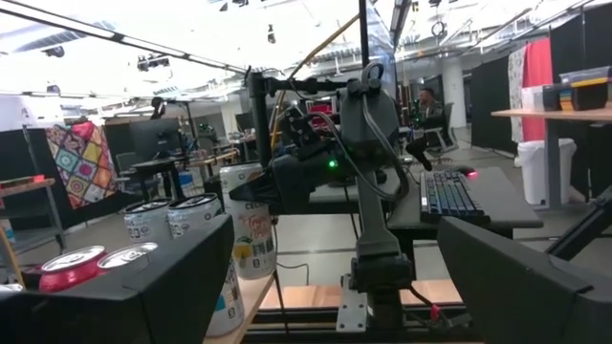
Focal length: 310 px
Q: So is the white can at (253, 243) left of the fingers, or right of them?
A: The answer is left.
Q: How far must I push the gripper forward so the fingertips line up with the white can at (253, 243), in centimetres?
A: It's 25.2 centimetres.
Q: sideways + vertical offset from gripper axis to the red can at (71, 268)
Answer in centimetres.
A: To center the red can at (71, 268) on the tool axis, the gripper moves 24.5 centimetres left and 13.4 centimetres down.
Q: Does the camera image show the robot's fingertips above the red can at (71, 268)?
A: Yes.
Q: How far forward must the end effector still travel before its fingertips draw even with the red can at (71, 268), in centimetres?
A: Close to 15.5 centimetres.
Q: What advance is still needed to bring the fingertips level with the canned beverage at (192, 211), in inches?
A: 7.7 inches ahead.
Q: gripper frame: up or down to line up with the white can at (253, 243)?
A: To aim directly at the white can at (253, 243), the end effector must shift, in its own frame, down.
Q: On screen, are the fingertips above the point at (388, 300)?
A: Yes.
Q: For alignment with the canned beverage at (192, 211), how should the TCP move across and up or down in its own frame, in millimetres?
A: To center the canned beverage at (192, 211) on the tool axis, the gripper moves 133 millimetres left and 92 millimetres down.
